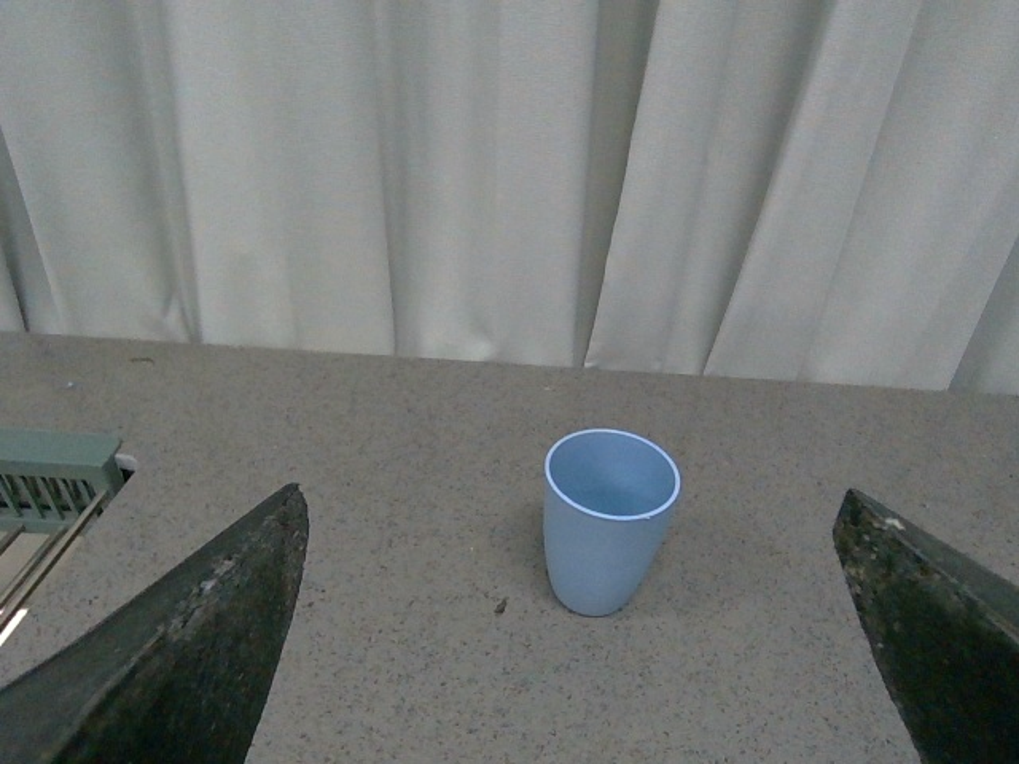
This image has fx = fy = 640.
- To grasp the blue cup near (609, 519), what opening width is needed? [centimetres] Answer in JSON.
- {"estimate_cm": 7.3}
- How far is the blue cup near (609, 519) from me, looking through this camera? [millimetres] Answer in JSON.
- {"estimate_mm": 343}
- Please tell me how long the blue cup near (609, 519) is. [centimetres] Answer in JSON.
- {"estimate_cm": 11.7}
